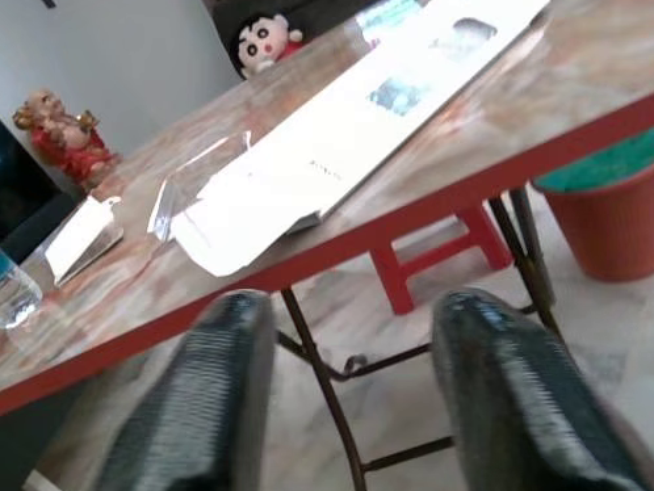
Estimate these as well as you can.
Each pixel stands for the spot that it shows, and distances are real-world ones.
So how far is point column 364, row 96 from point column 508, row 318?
35.0 centimetres

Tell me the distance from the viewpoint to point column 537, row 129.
29.2 centimetres

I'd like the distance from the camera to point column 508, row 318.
8.2 centimetres

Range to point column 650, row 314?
108.6 centimetres

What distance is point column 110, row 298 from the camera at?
42.6 centimetres

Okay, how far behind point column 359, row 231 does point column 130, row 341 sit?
5.0 centimetres

